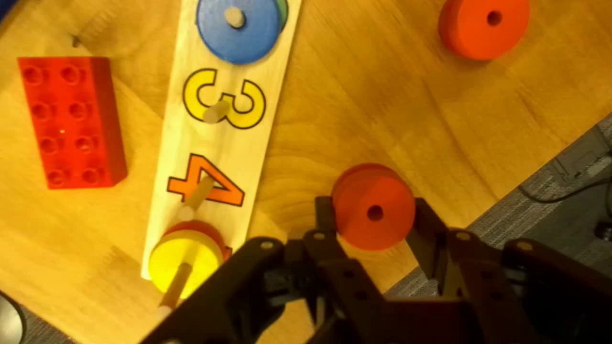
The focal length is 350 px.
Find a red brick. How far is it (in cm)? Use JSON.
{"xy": [61, 123], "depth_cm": 16.6}
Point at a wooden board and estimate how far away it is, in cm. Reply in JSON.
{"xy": [191, 138], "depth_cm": 18.0}
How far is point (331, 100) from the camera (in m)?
0.192
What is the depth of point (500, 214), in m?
1.229
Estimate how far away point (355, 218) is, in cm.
16.3
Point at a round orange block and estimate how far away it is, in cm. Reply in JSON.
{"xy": [378, 230], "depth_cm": 16.4}
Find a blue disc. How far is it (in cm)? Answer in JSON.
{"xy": [239, 36], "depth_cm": 15.8}
